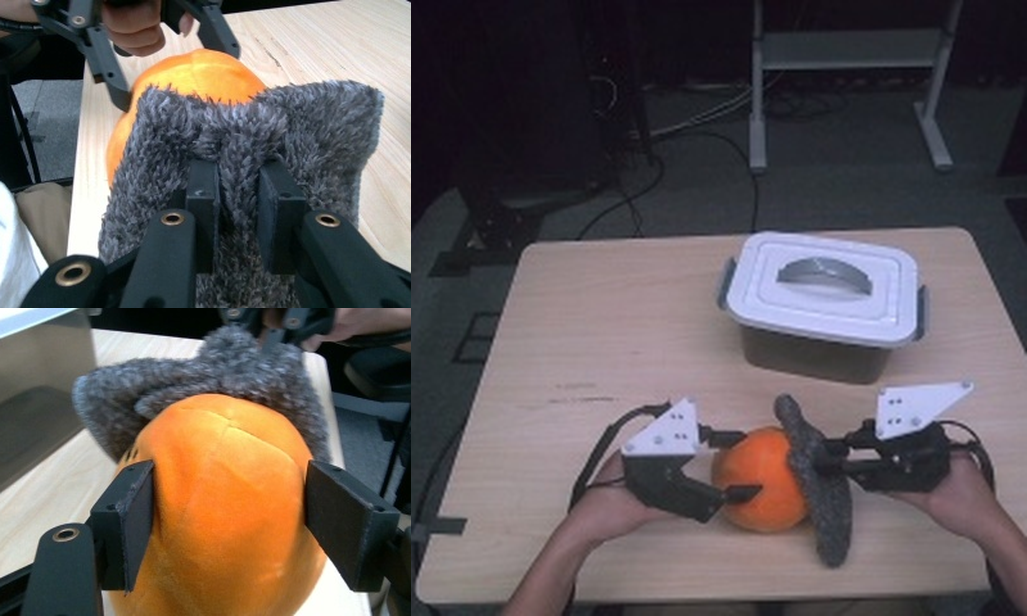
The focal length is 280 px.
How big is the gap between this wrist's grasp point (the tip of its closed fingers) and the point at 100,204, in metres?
0.162

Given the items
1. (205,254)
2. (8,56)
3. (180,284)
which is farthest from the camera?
(8,56)

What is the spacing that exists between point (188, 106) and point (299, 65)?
33.9 cm

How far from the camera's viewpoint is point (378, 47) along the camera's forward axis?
0.413 meters

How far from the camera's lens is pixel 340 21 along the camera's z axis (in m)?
0.480

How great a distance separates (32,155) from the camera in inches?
19.85

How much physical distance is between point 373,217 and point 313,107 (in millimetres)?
173

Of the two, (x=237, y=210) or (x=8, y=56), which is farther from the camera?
(x=8, y=56)

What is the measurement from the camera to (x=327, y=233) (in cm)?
6.5

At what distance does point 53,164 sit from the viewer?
115.4 centimetres

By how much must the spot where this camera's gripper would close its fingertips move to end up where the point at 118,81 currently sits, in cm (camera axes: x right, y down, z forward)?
(-4.9, -4.3, 1.8)

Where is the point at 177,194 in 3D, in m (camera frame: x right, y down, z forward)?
(-0.009, 0.013, 0.086)

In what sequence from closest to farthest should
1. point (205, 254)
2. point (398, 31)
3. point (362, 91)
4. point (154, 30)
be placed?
point (205, 254) < point (362, 91) < point (154, 30) < point (398, 31)

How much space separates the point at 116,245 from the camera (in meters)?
0.099

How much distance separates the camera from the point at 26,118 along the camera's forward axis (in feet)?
4.497

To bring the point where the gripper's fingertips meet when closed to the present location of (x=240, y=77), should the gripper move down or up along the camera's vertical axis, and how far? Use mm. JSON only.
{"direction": "up", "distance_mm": 48}

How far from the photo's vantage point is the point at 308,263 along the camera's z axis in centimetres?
6.7

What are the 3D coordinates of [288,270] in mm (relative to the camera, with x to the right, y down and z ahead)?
(24, 33, 79)

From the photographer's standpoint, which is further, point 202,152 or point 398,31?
point 398,31

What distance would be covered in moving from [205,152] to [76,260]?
0.048m

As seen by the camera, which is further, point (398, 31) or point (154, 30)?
point (398, 31)

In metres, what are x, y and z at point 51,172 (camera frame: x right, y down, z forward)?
(-0.626, 0.076, 1.129)

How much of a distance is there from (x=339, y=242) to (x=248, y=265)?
0.120 ft

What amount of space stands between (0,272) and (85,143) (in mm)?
137

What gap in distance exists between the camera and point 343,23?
47.4 cm

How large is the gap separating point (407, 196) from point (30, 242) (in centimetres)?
36.1

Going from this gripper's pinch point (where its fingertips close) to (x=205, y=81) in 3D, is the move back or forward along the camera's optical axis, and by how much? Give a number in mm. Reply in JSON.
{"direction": "forward", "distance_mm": 25}
